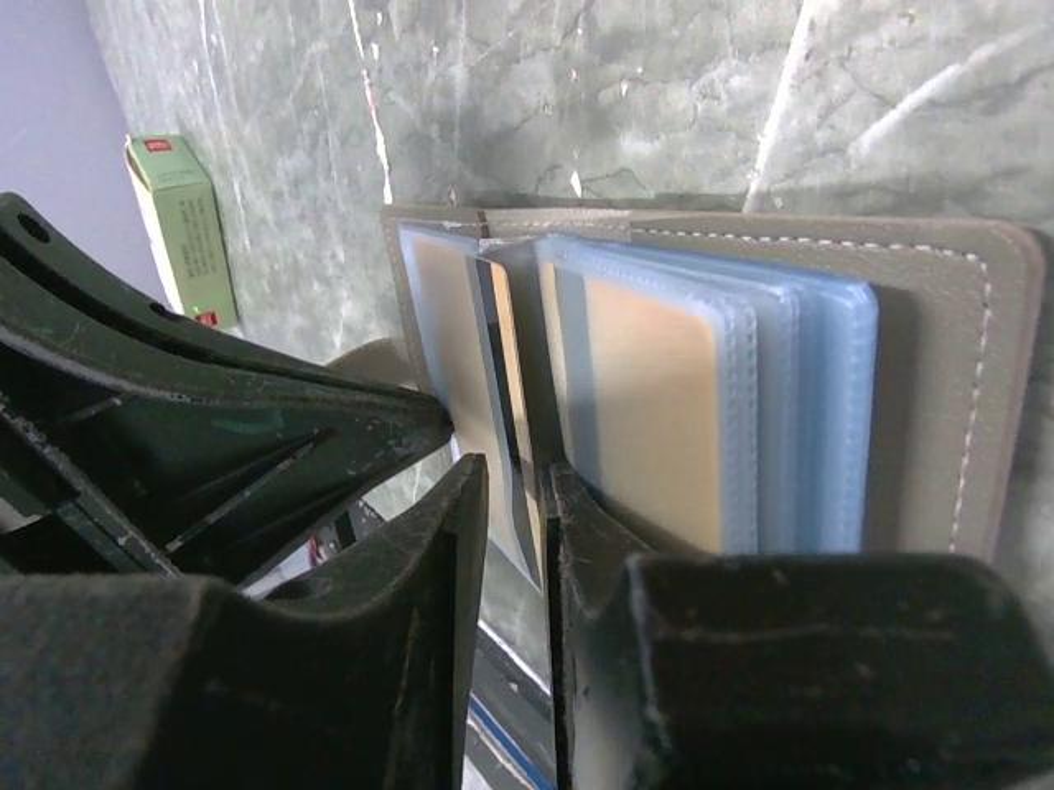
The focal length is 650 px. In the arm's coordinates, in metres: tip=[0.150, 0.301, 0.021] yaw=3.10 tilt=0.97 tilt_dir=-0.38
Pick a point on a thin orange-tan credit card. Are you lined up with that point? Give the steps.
Thin orange-tan credit card: pixel (514, 354)
Going straight down, the gripper lands at: (567, 443)
Gap right in the picture ≈ -0.003 m
Gap up in the picture ≈ 0.028 m
Picture right, in the arm's axes = (cos(yaw), sin(yaw)) = (cos(3.10), sin(3.10)) = (-0.999, 0.042)
Picture up, in the arm's axes = (-sin(yaw), cos(yaw)) = (-0.042, -0.999)
Move = gap right * picture right + gap up * picture up = -0.003 * (-0.999, 0.042) + 0.028 * (-0.042, -0.999) = (0.002, -0.028) m
Goal = tip + move = (0.150, 0.301) + (0.002, -0.028) = (0.152, 0.273) m
Distance to move = sqrt(0.002^2 + (-0.028)^2) = 0.028 m
Lined up (within 0.02 m)? 0.028 >= 0.02, so no
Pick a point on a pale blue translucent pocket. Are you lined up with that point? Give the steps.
Pale blue translucent pocket: pixel (816, 412)
Going straight down, the gripper lands at: (567, 443)
Gap right in the picture ≈ 0.061 m
Gap up in the picture ≈ 0.051 m
Picture right, in the arm's axes = (cos(yaw), sin(yaw)) = (cos(3.10), sin(3.10)) = (-0.999, 0.042)
Picture up, in the arm's axes = (-sin(yaw), cos(yaw)) = (-0.042, -0.999)
Move = gap right * picture right + gap up * picture up = 0.061 * (-0.999, 0.042) + 0.051 * (-0.042, -0.999) = (-0.063, -0.048) m
Goal = tip + move = (0.150, 0.301) + (-0.063, -0.048) = (0.087, 0.253) m
Distance to move = sqrt((-0.063)^2 + (-0.048)^2) = 0.079 m
Lined up (within 0.02 m)? 0.079 >= 0.02, so no
